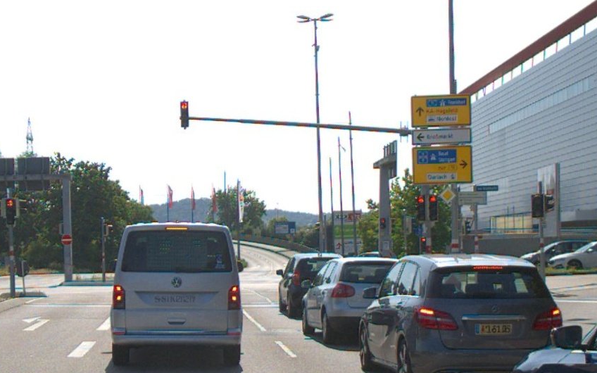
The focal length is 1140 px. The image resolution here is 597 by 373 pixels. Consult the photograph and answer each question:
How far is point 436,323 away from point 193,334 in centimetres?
403

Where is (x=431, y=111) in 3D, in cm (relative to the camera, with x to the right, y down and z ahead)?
(441, -236, 3862)

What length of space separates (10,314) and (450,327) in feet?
62.0

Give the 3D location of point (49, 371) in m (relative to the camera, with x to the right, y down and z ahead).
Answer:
(-3.33, 2.37, 14.95)

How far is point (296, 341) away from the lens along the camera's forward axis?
20.2m

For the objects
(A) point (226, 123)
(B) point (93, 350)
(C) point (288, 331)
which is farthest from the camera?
(A) point (226, 123)

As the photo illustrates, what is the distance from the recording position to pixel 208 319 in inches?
611

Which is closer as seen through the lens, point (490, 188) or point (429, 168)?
point (429, 168)

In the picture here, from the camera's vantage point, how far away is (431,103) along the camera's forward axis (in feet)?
127

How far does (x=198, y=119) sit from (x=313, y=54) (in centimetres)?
2849

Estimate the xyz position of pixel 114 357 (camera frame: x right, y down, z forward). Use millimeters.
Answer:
(-2805, 2486, 17090)

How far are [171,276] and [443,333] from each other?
4.37 meters

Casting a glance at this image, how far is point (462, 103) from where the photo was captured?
3861cm

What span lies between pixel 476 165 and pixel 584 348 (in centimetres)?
3128

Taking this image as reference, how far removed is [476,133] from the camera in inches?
1509

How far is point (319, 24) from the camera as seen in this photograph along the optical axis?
218ft

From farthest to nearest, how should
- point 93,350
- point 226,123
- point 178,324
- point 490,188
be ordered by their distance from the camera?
1. point 490,188
2. point 226,123
3. point 93,350
4. point 178,324

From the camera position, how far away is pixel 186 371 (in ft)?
50.1

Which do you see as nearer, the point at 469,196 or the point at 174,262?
the point at 174,262

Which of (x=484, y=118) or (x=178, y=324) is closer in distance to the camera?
(x=178, y=324)

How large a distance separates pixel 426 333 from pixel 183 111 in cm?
2580

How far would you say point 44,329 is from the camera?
78.4 ft

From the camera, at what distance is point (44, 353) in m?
17.7
